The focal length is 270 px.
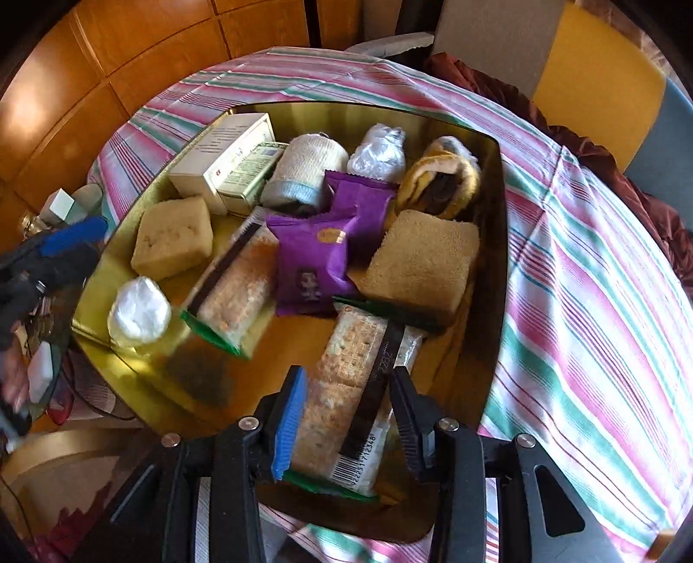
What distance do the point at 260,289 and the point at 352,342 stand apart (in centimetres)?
6.5

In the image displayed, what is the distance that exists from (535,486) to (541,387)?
127 mm

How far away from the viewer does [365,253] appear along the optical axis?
169 millimetres

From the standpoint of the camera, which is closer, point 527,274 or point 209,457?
point 209,457

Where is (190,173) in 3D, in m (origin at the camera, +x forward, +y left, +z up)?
(0.164, 0.121, 0.101)

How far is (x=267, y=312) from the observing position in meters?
0.166

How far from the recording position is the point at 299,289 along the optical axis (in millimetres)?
151

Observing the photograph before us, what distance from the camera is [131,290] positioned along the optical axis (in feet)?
0.466

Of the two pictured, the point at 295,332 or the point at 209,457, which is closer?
the point at 209,457

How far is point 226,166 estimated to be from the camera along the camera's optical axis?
0.180 meters

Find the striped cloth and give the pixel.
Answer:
(607, 303)

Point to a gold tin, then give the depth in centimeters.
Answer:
(498, 243), 13.2 centimeters

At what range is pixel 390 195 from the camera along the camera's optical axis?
0.531ft

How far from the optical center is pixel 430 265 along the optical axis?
0.139 m

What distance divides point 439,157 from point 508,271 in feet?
0.271

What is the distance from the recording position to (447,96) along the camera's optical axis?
0.278 m

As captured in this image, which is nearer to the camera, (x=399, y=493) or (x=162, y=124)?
(x=399, y=493)

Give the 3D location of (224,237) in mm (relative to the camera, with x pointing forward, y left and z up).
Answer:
(199, 100, 54)

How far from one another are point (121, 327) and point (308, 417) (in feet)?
0.484
